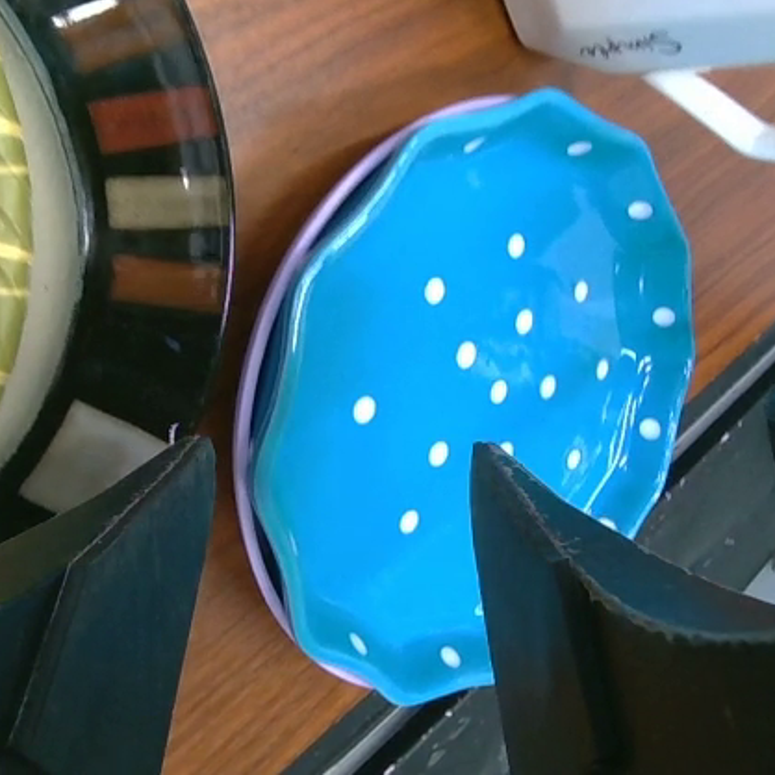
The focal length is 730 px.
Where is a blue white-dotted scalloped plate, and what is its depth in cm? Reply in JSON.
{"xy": [499, 297], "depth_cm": 23.8}
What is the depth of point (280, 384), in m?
0.175
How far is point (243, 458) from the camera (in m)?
0.181
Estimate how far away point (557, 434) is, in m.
0.270
